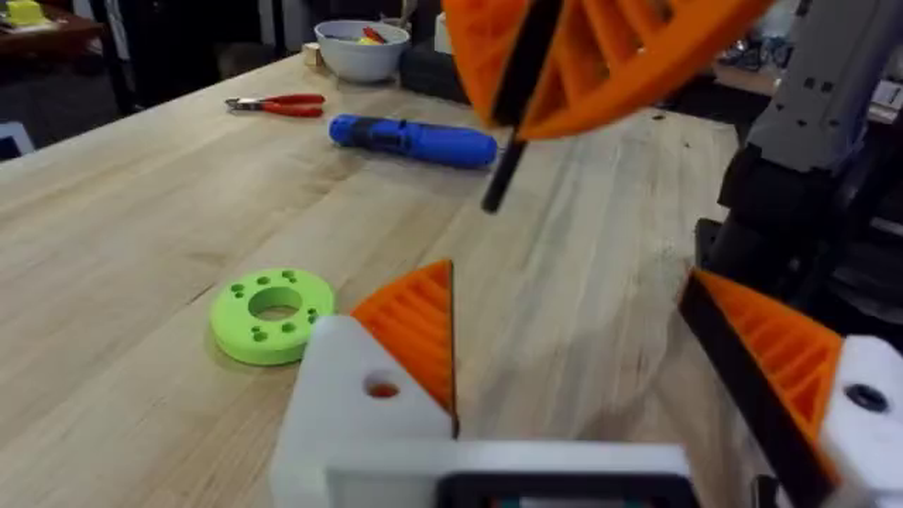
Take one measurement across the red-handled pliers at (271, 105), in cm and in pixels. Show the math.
True span ~ 12.1 cm
Edge pixels: (227, 105), (318, 105)
Span in pixels = 318 - 227 = 91 px
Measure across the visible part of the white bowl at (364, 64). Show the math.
True span ~ 12.2 cm
Edge pixels: (322, 50), (401, 50)
Span in pixels = 401 - 322 = 79 px
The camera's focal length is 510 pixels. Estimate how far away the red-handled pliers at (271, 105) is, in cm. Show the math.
Depth = focal length * true span / span in pixels = 510 * 12.1 / 91 = 67.8 cm
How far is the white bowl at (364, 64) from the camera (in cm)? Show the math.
Depth = focal length * true span / span in pixels = 510 * 12.2 / 79 = 78.8 cm
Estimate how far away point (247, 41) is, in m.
2.39
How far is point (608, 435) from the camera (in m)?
0.34
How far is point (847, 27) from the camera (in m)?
0.34
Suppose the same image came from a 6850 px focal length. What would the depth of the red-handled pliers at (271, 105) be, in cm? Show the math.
Depth = focal length * true span / span in pixels = 6850 * 12.1 / 91 = 910.8 cm
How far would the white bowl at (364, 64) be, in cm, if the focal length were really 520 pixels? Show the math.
Depth = focal length * true span / span in pixels = 520 * 12.2 / 79 = 80.3 cm
